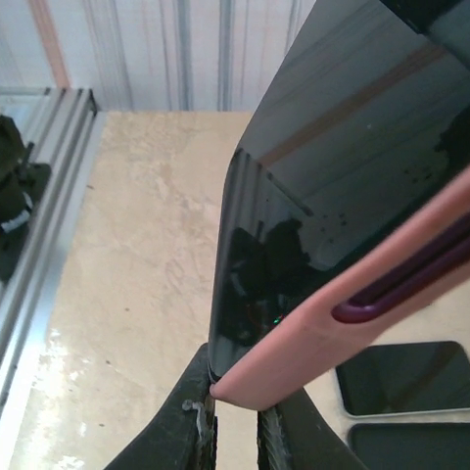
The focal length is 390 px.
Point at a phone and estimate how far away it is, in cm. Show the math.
Pixel: (412, 377)
Edges: (408, 344), (413, 412)
Span in the image = sqrt((413 - 408)**2 + (412 - 344)**2) = 68 px
Actual span ~ 6.9 cm
Distance from the camera = focal length * actual span / span in the image = 390 * 6.9 / 68 = 39.6 cm
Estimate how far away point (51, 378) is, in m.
0.381
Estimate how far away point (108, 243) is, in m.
0.491
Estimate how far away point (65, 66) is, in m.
0.682
